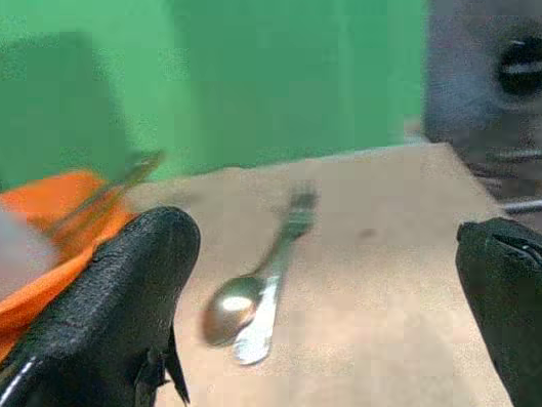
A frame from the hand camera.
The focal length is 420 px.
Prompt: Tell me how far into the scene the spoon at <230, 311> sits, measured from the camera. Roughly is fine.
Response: Approximately 30 cm

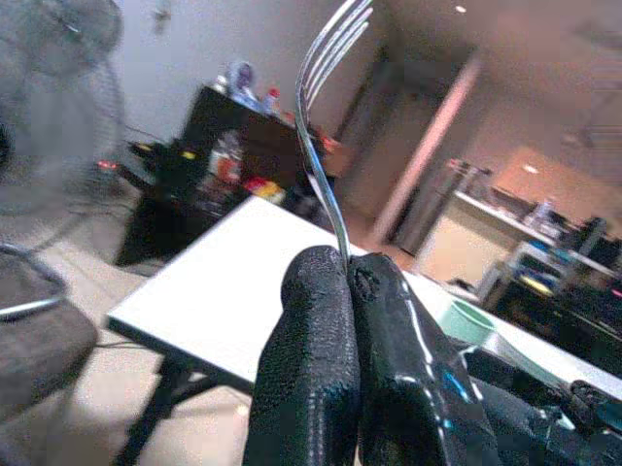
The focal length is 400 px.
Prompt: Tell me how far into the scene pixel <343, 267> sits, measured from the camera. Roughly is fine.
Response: Approximately 9 cm

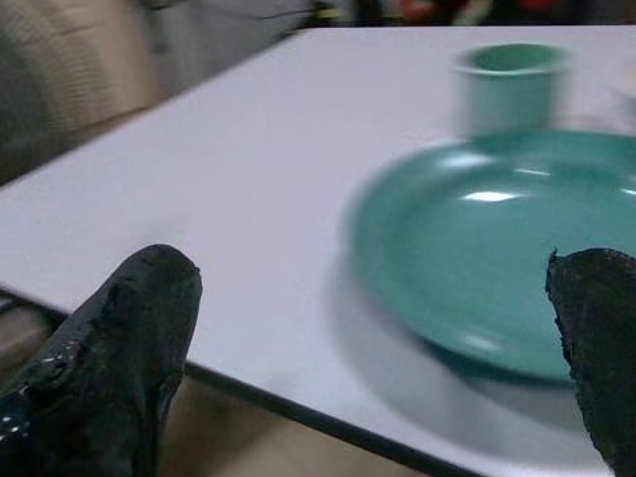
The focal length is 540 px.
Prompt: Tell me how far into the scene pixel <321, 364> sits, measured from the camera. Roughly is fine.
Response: Approximately 26 cm

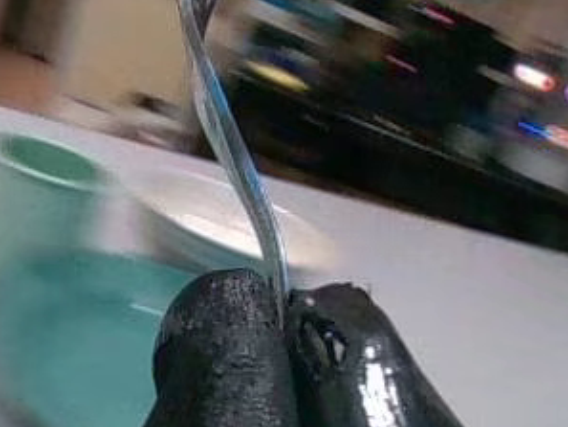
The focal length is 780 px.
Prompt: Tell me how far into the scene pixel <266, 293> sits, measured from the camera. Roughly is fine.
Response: Approximately 9 cm

